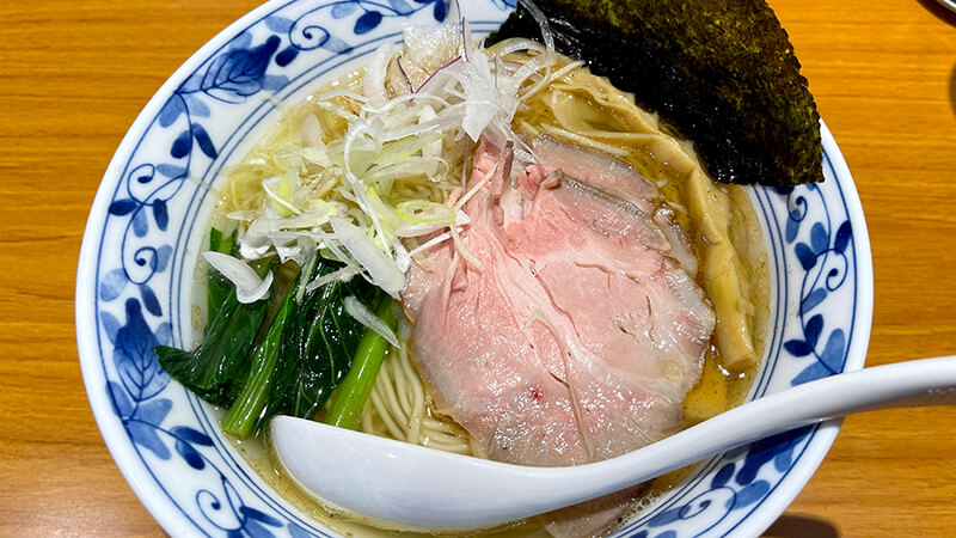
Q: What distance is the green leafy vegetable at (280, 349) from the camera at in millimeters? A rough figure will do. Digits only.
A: 208
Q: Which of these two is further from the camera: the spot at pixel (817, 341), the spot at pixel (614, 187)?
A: spot at pixel (614, 187)
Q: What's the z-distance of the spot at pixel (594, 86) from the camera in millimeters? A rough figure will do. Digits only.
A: 234
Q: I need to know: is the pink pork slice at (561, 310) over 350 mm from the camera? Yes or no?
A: no
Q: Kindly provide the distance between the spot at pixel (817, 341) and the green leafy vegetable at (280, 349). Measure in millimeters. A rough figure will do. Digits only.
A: 134
